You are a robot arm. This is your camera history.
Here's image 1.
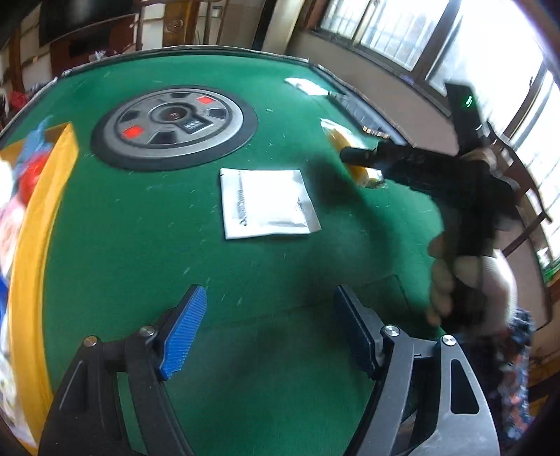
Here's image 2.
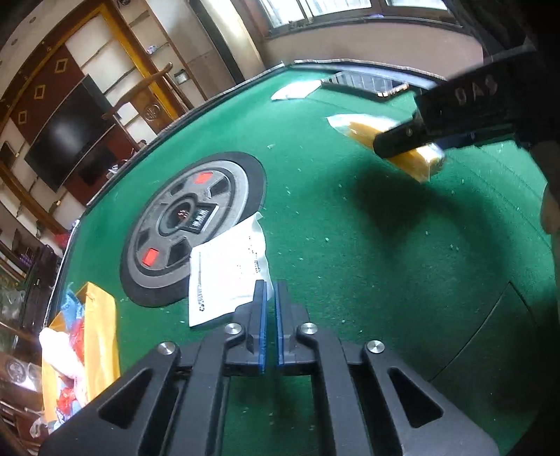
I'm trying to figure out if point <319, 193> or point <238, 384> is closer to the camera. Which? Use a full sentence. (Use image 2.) Between point <319, 193> and point <238, 384>, the one that comes first in depth is point <238, 384>.
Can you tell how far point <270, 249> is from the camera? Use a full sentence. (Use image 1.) The z-distance from the camera to point <270, 249> is 169 mm.
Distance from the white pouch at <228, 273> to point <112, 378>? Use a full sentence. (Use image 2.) The straight-line distance between point <112, 378> and the white pouch at <228, 273> is 159 mm.
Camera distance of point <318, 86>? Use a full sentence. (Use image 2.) The distance between the lens and point <318, 86> is 336 mm.
